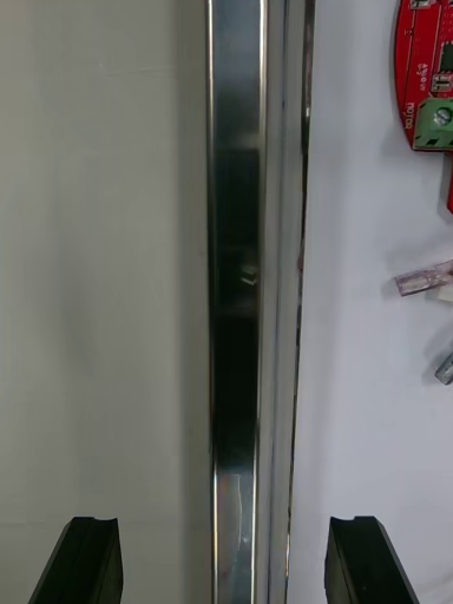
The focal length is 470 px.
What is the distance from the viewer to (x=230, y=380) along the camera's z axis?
10.1 centimetres

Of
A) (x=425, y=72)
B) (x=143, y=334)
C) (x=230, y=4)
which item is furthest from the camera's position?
(x=143, y=334)

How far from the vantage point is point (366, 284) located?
12.5 cm

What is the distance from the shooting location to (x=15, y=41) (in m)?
0.111

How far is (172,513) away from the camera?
0.147m

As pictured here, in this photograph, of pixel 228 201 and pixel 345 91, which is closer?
pixel 228 201

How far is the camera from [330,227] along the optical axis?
121mm

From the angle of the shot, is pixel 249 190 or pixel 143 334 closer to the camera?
pixel 249 190

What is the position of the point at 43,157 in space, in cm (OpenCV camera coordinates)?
(-4.7, -3.7, 11.8)

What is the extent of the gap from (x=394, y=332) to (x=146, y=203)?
7.5 centimetres

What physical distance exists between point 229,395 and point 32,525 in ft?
0.313

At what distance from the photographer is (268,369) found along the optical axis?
0.105m

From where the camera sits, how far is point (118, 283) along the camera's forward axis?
12.7cm

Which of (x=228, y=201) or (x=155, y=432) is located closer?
(x=228, y=201)

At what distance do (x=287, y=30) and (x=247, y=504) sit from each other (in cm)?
10.9

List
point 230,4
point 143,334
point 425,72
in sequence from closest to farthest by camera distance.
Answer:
point 230,4, point 425,72, point 143,334

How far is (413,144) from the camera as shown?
113 mm

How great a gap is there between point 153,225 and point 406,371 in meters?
0.081

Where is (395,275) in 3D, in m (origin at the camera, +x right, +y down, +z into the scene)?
(0.045, -0.007, 0.124)

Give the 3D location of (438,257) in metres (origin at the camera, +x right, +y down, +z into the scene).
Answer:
(0.056, -0.012, 0.123)

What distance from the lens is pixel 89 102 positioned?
11.5 centimetres

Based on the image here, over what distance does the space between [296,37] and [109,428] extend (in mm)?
116
